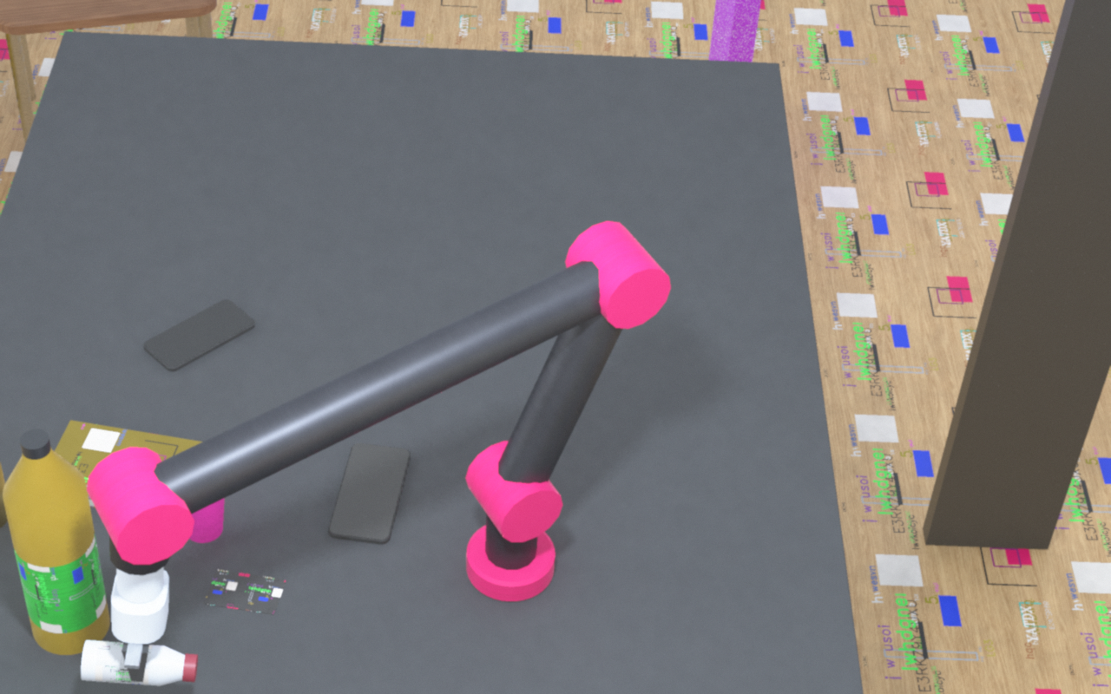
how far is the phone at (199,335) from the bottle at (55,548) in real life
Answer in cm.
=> 57
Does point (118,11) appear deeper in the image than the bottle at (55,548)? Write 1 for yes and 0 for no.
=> 1
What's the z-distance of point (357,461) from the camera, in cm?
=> 242
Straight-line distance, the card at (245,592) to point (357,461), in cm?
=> 24
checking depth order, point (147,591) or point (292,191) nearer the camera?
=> point (147,591)
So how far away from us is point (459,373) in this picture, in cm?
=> 199
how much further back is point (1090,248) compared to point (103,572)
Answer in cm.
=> 73
